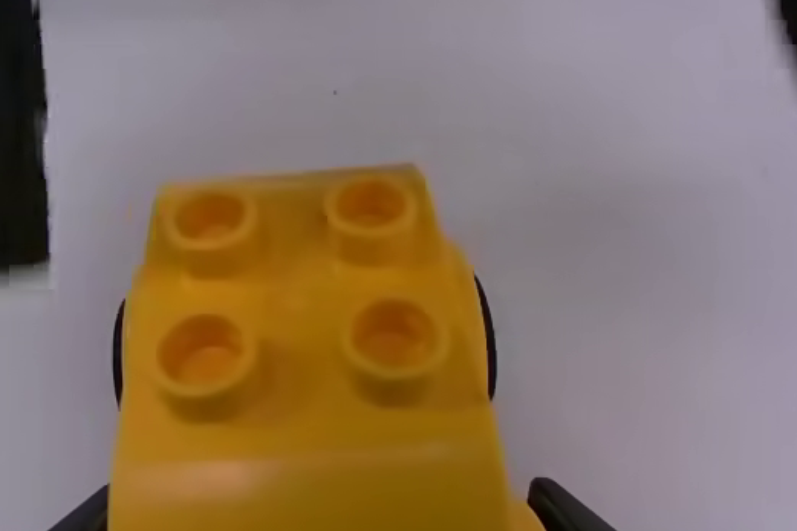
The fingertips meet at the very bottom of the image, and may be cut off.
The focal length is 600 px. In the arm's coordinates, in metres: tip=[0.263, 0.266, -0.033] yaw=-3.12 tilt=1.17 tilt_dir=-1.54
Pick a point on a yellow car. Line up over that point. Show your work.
Yellow car: pixel (297, 335)
Where the gripper would land: (333, 516)
Error right in the image ≈ -0.003 m
Error up in the image ≈ 0.004 m
Image right, in the arm's axes = (cos(yaw), sin(yaw)) = (cos(-3.12), sin(-3.12)) = (-1.000, -0.022)
Image up, in the arm's axes = (-sin(yaw), cos(yaw)) = (0.022, -1.000)
Move = error right × image right + error up × image up = -0.003 × (-1.000, -0.022) + 0.004 × (0.022, -1.000) = (0.003, -0.004) m
New position = tip + move = (0.263, 0.266) + (0.003, -0.004) = (0.266, 0.262) m
Distance to move = √(0.003² + (-0.004)²) = 0.005 m
Lined up to begin with (within 0.02 m)? 0.005 < 0.02, so yes
